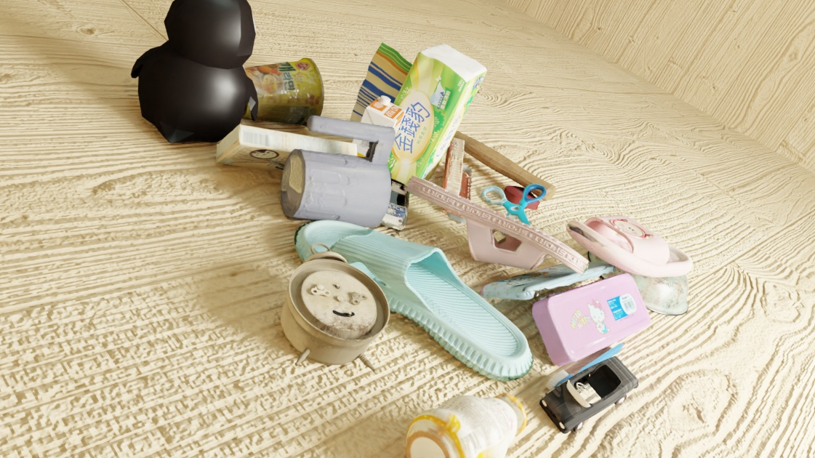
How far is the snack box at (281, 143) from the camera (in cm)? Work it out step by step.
Edge pixels: (222, 139), (355, 154)
Real span across the line of sight ≈ 16.1 cm
Span in pixels = √((355 - 222)² + (154 - 139)²) = 134 px
Focal length ≈ 670 px
Depth = focal length × real span / span in pixels = 670 × 16.1 / 134 = 80.5 cm
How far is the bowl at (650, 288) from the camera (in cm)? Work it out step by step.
Edge pixels: (589, 268), (688, 292)
Real span across the line of sight ≈ 14.7 cm
Span in pixels = √((688 - 589)² + (292 - 268)²) = 102 px
Depth = focal length × real span / span in pixels = 670 × 14.7 / 102 = 96.6 cm
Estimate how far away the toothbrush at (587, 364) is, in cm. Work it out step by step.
Edge pixels: (546, 383), (622, 343)
Real span across the line of sight ≈ 9.2 cm
Span in pixels = √((622 - 546)² + (383 - 343)²) = 86 px
Depth = focal length × real span / span in pixels = 670 × 9.2 / 86 = 71.7 cm
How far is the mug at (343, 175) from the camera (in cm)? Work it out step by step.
Edge pixels: (283, 169), (390, 181)
Real span across the line of sight ≈ 12.3 cm
Span in pixels = √((390 - 283)² + (181 - 169)²) = 108 px
Depth = focal length × real span / span in pixels = 670 × 12.3 / 108 = 76.3 cm
